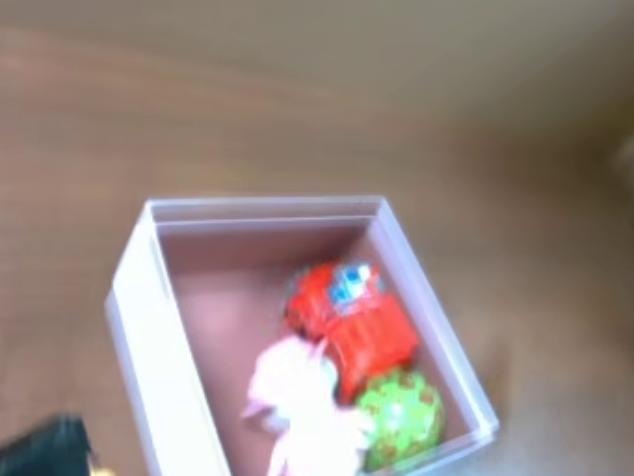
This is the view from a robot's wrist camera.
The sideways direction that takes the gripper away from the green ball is left.
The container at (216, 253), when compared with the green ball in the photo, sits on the left.
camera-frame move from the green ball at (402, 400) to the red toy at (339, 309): 44 mm left, 56 mm up and 32 mm forward
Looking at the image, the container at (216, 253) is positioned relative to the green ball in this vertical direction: up.
